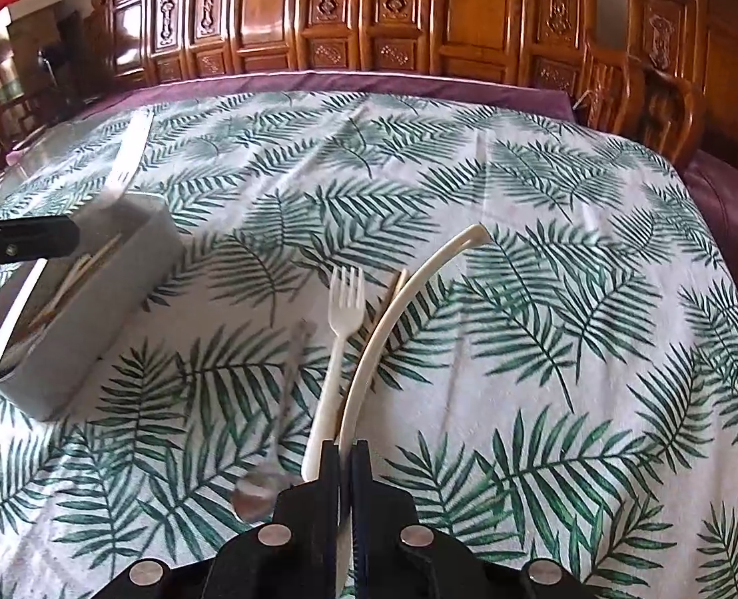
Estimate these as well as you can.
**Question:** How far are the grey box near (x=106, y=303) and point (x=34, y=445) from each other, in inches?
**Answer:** ~5 in

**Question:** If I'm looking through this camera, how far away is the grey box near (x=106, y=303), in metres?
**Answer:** About 0.26 m.

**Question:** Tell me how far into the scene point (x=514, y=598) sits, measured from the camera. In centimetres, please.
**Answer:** Roughly 6 cm.

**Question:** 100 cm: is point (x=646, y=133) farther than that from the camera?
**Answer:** Nope

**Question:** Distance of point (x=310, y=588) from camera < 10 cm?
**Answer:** Yep

